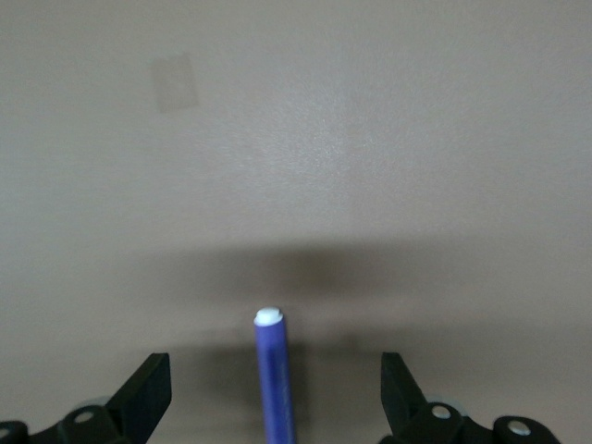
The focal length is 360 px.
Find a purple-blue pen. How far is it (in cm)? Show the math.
Location: (270, 326)
Edges: (260, 377), (289, 374)
Apparent size = sqrt((289 - 260)^2 + (377 - 374)^2) = 29 px
True size ≈ 1.5 cm
Depth = focal length * true size / apparent size = 360 * 1.5 / 29 = 18.6 cm
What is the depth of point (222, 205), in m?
0.195
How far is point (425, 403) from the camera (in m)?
0.111
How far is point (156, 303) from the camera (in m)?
0.200
